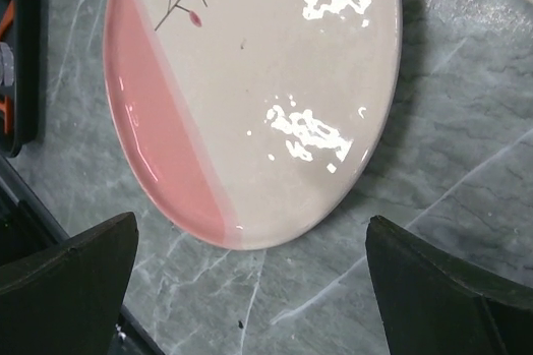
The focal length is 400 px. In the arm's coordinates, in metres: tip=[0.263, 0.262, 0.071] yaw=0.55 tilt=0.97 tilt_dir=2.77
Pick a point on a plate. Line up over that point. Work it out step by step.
Plate: at (251, 43)
Going straight down, the gripper lands at: (320, 202)
Error right in the image ≈ -0.043 m
Error up in the image ≈ 0.076 m
Image right, in the arm's axes = (cos(yaw), sin(yaw)) = (cos(0.55), sin(0.55)) = (0.853, 0.523)
Image up, in the arm's axes = (-sin(yaw), cos(yaw)) = (-0.523, 0.853)
Move = error right * image right + error up * image up = -0.043 * (0.853, 0.523) + 0.076 * (-0.523, 0.853) = (-0.076, 0.042) m
Target = tip + move = (0.263, 0.262) + (-0.076, 0.042) = (0.187, 0.304) m
Distance to move = sqrt((-0.076)^2 + 0.042^2) = 0.087 m
Lined up before the move (within 0.02 m)? 0.087 >= 0.02, so no
